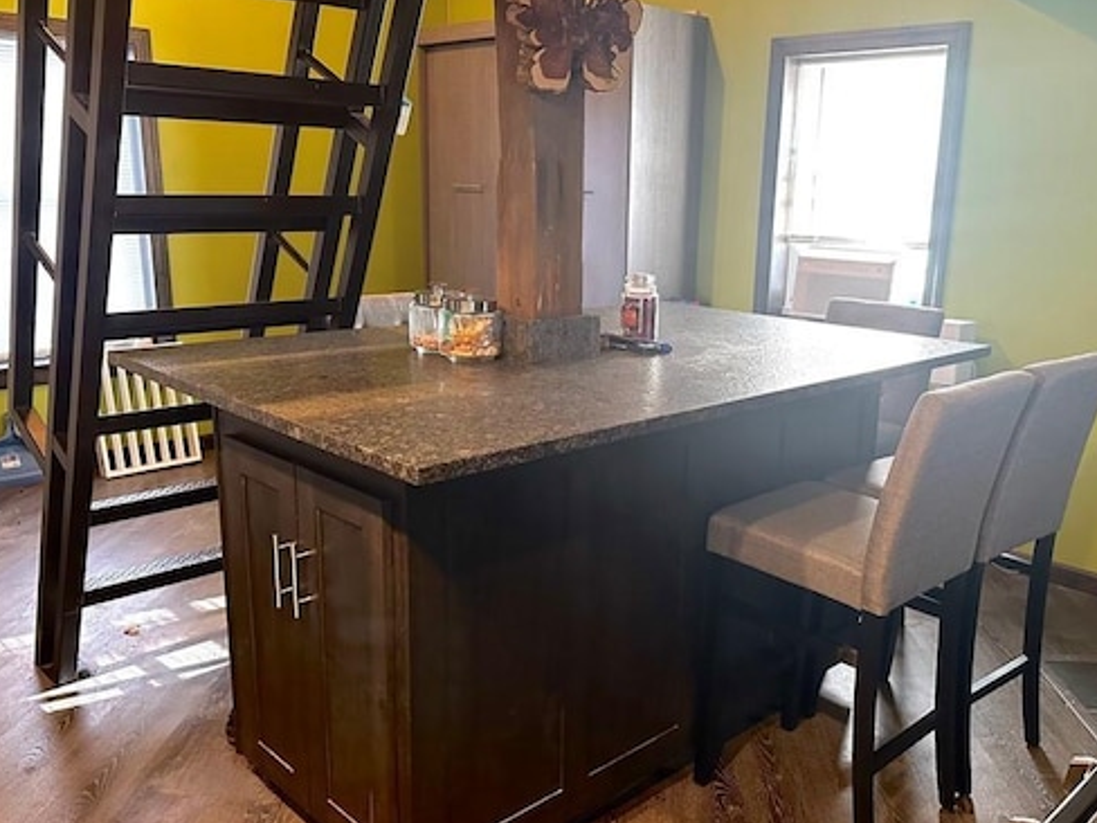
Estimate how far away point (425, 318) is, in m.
2.342
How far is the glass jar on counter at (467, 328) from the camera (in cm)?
227.1
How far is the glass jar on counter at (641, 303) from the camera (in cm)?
252.5
